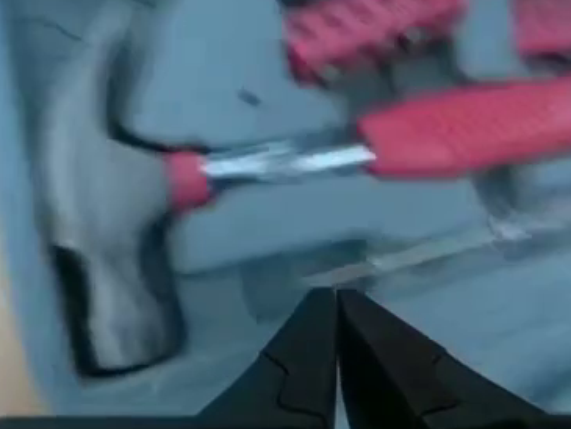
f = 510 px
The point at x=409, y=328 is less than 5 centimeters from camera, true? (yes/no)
no
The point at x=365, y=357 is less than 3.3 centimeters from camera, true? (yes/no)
no
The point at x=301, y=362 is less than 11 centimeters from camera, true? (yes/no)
yes
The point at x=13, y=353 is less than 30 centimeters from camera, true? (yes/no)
yes
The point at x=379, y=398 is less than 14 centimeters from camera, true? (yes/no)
yes
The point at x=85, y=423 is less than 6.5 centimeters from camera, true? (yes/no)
yes
